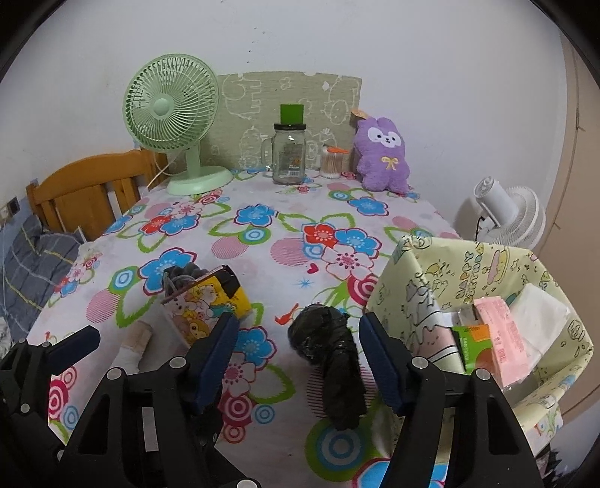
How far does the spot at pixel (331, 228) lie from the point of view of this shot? ~36.6 cm.
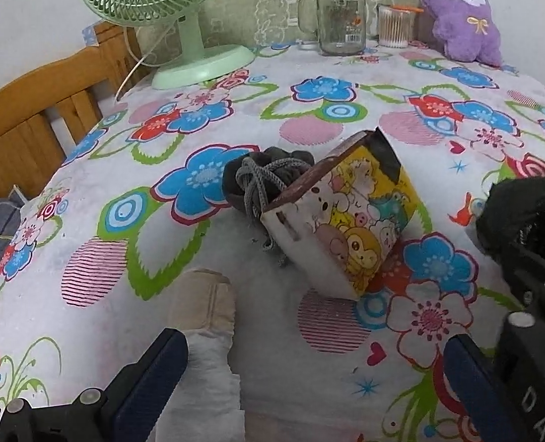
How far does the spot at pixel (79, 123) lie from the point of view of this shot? ~59.9 cm.
